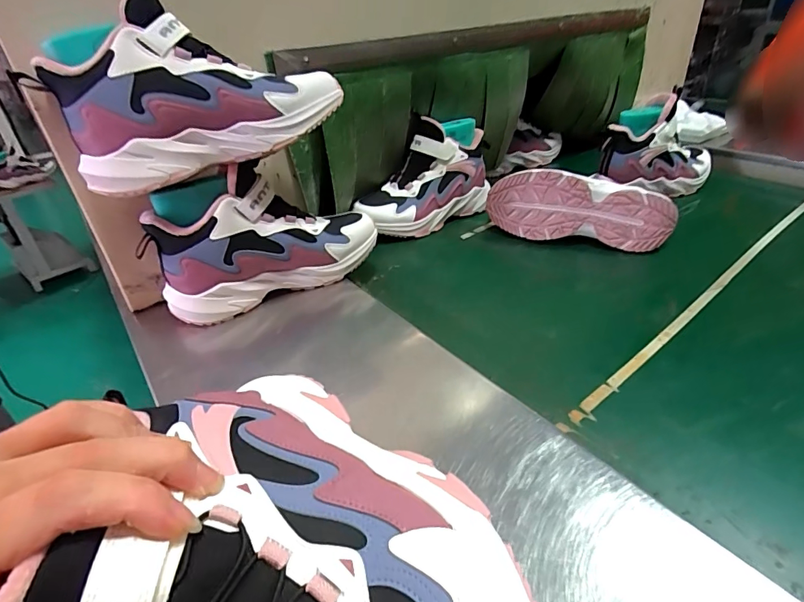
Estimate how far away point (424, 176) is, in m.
0.654
